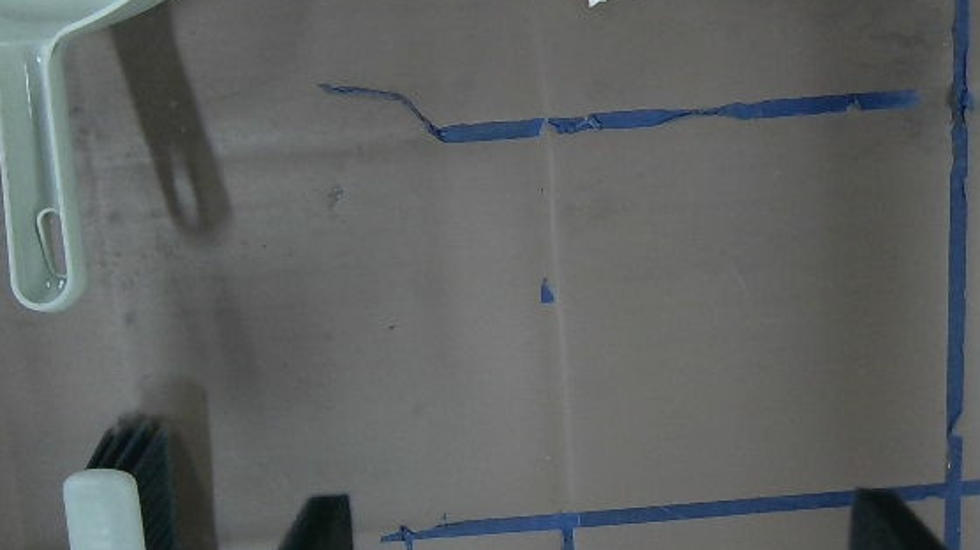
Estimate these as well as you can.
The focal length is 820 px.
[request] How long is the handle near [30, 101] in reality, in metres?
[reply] 0.129 m
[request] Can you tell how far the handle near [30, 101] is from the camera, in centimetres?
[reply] 38.7 cm
